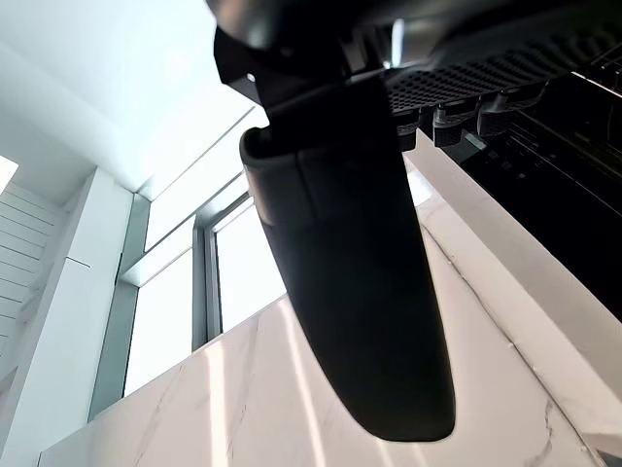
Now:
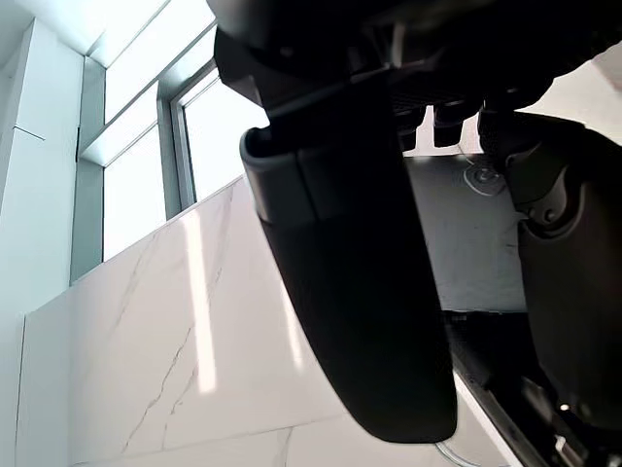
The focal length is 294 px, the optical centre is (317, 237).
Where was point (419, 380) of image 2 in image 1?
on the gripper
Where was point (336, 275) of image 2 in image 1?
on the gripper
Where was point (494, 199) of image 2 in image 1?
out of view
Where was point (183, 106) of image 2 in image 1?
[215, 232]
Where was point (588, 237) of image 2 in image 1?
out of view
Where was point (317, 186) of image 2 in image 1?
on the gripper
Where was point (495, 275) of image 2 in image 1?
out of view
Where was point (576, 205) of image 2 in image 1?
out of view
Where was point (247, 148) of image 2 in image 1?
on the gripper
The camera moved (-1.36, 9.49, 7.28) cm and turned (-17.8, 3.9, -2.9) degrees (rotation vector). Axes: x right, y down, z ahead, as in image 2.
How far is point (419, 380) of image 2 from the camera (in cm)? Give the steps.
Same point in image 1: it moves with the camera, so can't triangulate
Estimated depth ≈ 6.0 cm
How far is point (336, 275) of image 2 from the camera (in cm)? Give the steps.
Same point in image 1: it moves with the camera, so can't triangulate
Estimated depth ≈ 5.4 cm
